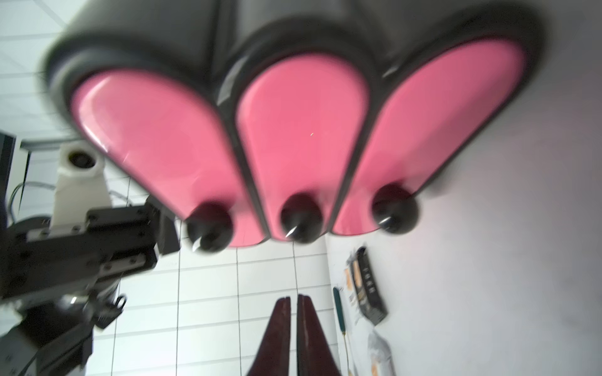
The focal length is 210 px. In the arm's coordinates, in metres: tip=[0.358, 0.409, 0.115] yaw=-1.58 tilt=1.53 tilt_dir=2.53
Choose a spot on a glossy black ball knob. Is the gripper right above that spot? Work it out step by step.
Glossy black ball knob: pixel (393, 202)
Where the gripper would land: (510, 293)
Error right in the picture ≈ -0.042 m
Error up in the picture ≈ -0.013 m, after correcting for the viewing angle (in raw pixels, the point is above the landing spot)
Picture right, in the arm's axes = (cos(yaw), sin(yaw)) = (cos(-1.58), sin(-1.58)) = (-0.009, -1.000)
Picture up, in the arm's axes = (-sin(yaw), cos(yaw)) = (1.000, -0.009)
Move = error right * picture right + error up * picture up = -0.042 * (-0.009, -1.000) + (-0.013) * (1.000, -0.009) = (-0.013, 0.042) m
Target = tip + move = (0.358, 0.409) + (-0.013, 0.042) = (0.345, 0.451) m
Length of the move = sqrt((-0.013)^2 + 0.042^2) = 0.044 m
Lined up (within 0.02 m)? 0.044 >= 0.02, so no
